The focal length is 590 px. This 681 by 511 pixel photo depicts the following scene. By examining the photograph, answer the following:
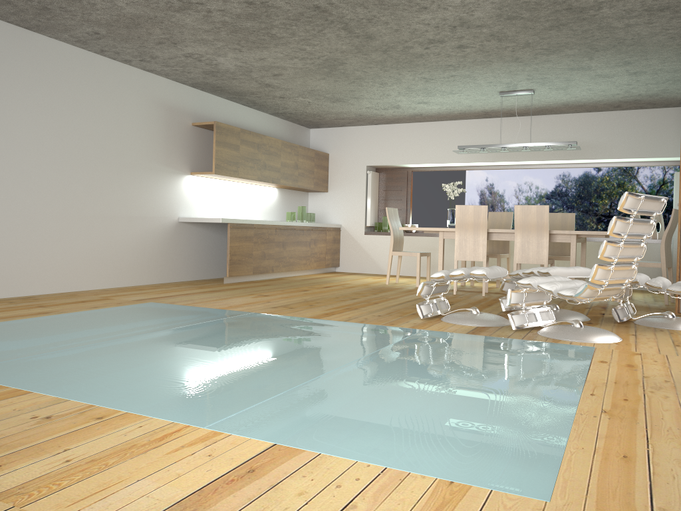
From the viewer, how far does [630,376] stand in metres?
2.90

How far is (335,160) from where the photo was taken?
32.9 ft

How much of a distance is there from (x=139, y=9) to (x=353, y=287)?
386 centimetres

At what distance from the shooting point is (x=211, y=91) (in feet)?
25.1

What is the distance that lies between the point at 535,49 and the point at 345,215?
16.1ft

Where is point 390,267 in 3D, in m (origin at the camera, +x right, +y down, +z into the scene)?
(0.65, 0.38, 7.73)

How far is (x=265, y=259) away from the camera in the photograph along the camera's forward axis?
791 cm

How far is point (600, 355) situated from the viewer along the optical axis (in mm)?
3414

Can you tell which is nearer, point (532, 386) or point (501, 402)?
point (501, 402)

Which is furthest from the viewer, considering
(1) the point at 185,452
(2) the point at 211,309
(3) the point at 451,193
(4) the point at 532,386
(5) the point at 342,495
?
(3) the point at 451,193

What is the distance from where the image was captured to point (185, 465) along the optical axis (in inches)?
65.9

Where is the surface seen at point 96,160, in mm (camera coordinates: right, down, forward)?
(-2542, -811, 6149)

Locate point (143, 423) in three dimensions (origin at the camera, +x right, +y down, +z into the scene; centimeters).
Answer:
(-67, 64, 202)

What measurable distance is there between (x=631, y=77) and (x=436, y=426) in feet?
18.9

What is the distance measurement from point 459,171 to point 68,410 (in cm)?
812

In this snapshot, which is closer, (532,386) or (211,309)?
(532,386)

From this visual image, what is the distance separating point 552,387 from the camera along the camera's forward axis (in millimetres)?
2653

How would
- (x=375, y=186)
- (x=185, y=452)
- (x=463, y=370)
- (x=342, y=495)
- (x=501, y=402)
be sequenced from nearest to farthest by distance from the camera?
(x=342, y=495), (x=185, y=452), (x=501, y=402), (x=463, y=370), (x=375, y=186)

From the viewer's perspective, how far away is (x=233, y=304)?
528cm

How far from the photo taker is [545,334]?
159 inches

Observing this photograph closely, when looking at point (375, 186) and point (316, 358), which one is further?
point (375, 186)

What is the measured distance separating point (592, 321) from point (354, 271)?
535 centimetres

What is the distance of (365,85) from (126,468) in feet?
19.9
